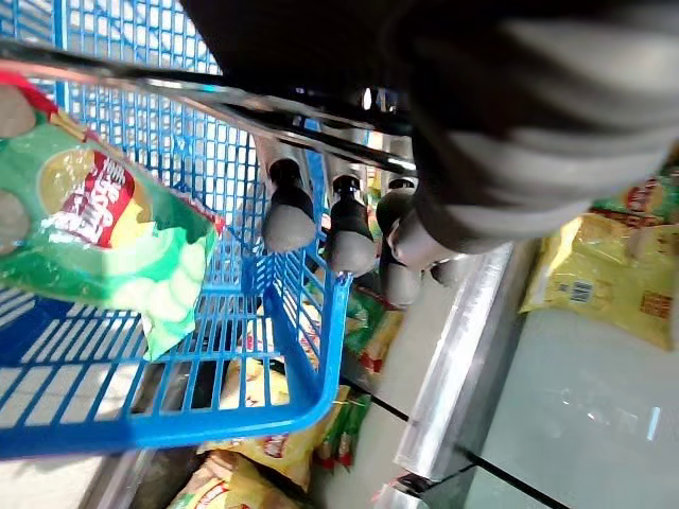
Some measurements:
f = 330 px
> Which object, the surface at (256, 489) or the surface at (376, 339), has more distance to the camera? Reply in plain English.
I'd go with the surface at (376, 339).
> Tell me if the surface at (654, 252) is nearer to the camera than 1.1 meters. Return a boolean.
true
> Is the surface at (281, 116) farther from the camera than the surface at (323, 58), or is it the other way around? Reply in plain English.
The surface at (281, 116) is further.
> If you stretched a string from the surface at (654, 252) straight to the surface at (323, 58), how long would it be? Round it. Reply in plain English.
0.64 meters or so.
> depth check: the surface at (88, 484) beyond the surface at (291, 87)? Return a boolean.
true
